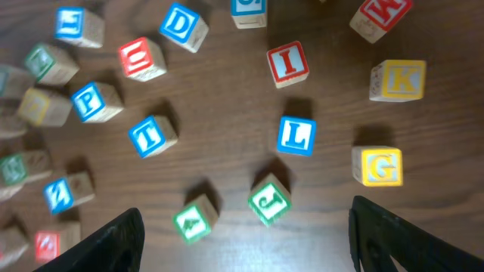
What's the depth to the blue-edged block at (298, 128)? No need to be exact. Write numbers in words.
twenty-one centimetres

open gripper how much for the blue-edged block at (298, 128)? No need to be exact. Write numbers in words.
three centimetres

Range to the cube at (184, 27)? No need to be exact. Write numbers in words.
twenty-two centimetres

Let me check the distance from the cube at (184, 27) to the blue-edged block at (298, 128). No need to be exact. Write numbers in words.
fourteen centimetres

